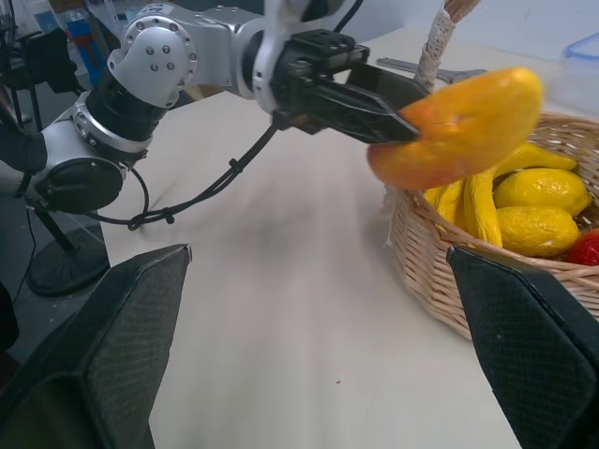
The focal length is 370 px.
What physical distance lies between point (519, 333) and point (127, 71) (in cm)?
28.5

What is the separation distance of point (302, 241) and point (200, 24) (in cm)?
22.7

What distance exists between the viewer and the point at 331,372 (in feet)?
0.956

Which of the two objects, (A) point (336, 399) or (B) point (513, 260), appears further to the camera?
(A) point (336, 399)

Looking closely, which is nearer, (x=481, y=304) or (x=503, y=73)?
(x=481, y=304)

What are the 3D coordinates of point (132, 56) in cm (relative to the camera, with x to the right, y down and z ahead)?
(-11.6, -11.7, 25.4)

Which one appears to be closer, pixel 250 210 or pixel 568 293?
pixel 568 293

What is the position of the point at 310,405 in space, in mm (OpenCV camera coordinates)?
(8, 135, 275)

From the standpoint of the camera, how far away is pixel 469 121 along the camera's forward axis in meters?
0.195

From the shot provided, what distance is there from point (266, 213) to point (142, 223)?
0.487ft

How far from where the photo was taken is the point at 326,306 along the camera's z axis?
0.335 m

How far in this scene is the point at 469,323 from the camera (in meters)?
0.094

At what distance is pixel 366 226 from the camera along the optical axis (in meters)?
0.402

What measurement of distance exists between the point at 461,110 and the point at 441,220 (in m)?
0.084

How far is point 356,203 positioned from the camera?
43.2cm

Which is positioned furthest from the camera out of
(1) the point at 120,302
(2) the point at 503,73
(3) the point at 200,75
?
(3) the point at 200,75

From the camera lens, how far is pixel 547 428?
6.4 cm

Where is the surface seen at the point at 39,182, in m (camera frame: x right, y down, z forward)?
(-0.206, -0.033, 0.286)

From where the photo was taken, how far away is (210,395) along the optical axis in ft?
0.955

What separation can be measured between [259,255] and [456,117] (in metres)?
0.252

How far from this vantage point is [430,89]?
26.4cm

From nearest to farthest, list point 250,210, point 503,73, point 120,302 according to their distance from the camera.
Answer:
point 120,302, point 503,73, point 250,210
